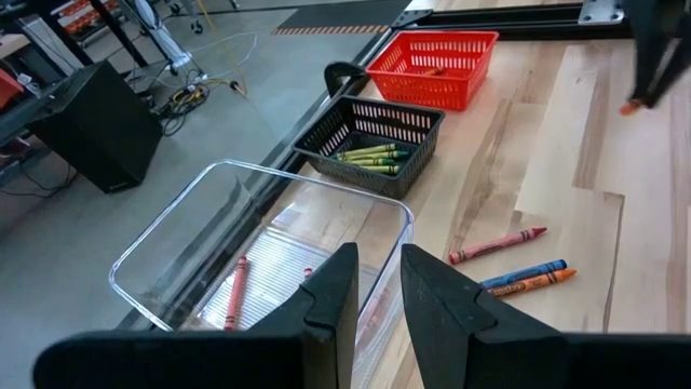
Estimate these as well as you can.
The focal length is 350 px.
Query: Which direction, right or left, would a camera pan that heads toward the red crayon near (529, 233)?
Result: right
Query: If something struck the orange crayon near (557, 276) on its left as seen in the photo, would the orange crayon near (557, 276) move toward the edge or the middle of the frame?
Result: the edge
